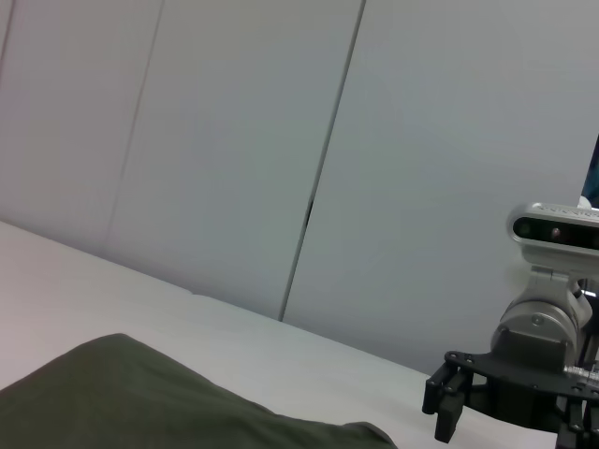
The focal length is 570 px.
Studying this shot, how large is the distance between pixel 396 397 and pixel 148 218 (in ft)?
1.903

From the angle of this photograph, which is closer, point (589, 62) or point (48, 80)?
point (589, 62)

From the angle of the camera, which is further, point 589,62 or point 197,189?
point 197,189

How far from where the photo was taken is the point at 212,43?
3.307 ft

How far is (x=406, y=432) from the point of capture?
0.570 metres

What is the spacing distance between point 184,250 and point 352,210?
12.43 inches

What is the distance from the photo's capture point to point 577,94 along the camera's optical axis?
31.33 inches

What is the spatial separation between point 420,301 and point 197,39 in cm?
59.6

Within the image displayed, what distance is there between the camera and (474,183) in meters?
0.839

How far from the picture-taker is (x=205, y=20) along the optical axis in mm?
1015

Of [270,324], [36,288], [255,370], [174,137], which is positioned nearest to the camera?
[255,370]

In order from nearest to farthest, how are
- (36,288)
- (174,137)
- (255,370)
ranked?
(255,370) < (36,288) < (174,137)

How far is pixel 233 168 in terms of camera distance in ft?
3.226

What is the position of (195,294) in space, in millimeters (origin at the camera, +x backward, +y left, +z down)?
(-1007, 174, 116)

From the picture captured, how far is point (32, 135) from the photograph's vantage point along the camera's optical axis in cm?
113.4

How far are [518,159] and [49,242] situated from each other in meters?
0.816

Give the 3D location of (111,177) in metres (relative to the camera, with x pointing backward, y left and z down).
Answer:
(-1.078, 0.341, -0.097)

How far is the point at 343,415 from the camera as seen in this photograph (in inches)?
22.41

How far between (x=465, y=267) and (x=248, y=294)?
1.165 feet

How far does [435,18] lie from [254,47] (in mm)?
302

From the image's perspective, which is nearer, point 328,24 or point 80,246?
point 328,24

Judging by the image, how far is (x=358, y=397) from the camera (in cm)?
63.9

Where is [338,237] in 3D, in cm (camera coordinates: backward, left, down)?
(-90.9, -7.2, 1.3)
